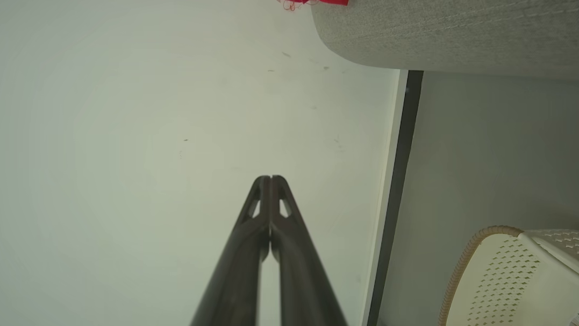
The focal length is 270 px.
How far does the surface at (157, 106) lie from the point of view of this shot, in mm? The depth is 587 millimetres.
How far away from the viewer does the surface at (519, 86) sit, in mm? That's 438 millimetres.
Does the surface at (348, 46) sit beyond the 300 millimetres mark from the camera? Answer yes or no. Yes
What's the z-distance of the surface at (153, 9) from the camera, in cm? It's about 51.8 centimetres away.
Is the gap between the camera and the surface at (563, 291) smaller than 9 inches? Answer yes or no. No
